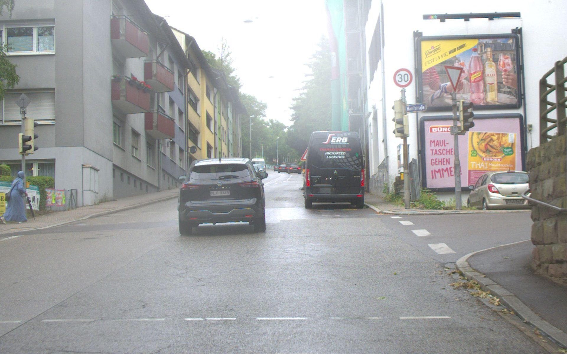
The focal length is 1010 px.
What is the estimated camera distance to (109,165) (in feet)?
141

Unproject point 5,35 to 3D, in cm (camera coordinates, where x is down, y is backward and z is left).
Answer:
(-602, -4444, 1211)

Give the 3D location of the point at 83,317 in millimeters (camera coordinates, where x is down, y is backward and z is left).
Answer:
(1479, -10460, 2053)

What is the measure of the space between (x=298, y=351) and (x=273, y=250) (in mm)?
9251

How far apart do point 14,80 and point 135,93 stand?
8873 mm

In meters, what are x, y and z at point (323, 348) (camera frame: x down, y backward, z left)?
(1.45, -8.40, -0.35)

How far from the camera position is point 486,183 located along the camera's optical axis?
31.4 m

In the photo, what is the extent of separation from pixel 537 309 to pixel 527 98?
1133 inches

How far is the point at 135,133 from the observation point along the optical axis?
4981 cm

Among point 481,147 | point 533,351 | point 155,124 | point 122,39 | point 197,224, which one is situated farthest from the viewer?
point 155,124

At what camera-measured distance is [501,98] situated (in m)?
38.1

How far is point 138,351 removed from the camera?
8299 millimetres

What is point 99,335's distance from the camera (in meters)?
9.10

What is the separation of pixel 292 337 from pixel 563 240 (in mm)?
4285

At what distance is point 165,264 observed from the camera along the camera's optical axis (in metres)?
15.7

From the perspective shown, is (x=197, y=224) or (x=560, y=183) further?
(x=197, y=224)

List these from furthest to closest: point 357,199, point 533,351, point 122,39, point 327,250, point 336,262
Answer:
1. point 122,39
2. point 357,199
3. point 327,250
4. point 336,262
5. point 533,351

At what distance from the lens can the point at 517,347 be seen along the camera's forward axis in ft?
27.6

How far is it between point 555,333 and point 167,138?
168 feet

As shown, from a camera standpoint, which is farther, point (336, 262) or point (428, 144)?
point (428, 144)

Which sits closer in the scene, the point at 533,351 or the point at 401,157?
the point at 533,351

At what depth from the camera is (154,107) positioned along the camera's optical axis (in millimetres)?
48941

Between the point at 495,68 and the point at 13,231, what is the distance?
64.3 ft
